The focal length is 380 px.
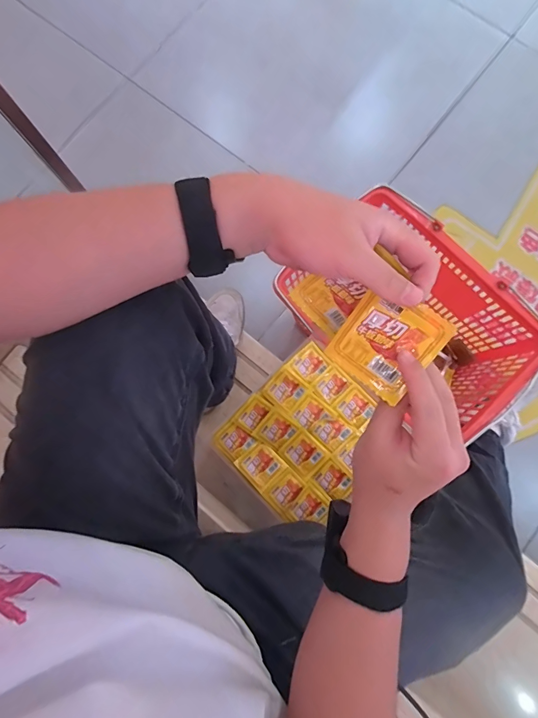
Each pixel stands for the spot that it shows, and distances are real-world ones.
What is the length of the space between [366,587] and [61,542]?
0.819 ft

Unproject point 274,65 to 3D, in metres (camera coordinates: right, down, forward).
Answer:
(0.017, -0.869, 1.130)

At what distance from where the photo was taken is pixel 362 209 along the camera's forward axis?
0.257m

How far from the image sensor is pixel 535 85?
3.680 ft

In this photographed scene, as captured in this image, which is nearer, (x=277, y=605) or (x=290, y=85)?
(x=277, y=605)

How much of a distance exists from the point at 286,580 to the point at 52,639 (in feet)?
0.969

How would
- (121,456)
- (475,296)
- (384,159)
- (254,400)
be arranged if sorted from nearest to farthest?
1. (121,456)
2. (254,400)
3. (475,296)
4. (384,159)

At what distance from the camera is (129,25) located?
154.2cm

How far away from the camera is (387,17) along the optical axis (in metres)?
1.160

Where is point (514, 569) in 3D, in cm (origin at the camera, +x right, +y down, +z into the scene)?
(31.6, 27.1, 49.3)

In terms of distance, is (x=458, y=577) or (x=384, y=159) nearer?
(x=458, y=577)

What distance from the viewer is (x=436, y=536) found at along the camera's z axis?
20.50 inches

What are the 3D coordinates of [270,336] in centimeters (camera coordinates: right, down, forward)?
(0.3, -6.0, 100.5)

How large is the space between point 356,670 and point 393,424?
211 millimetres

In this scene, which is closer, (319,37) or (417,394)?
(417,394)

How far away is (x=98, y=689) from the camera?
0.214 meters

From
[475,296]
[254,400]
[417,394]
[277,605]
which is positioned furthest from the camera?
[475,296]

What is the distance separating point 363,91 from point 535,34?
1.907ft

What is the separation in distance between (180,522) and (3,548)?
19.1cm

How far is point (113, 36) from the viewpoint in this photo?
1539 mm

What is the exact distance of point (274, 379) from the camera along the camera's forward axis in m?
0.681

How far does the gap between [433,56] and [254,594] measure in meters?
1.453

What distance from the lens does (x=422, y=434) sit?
10.21 inches
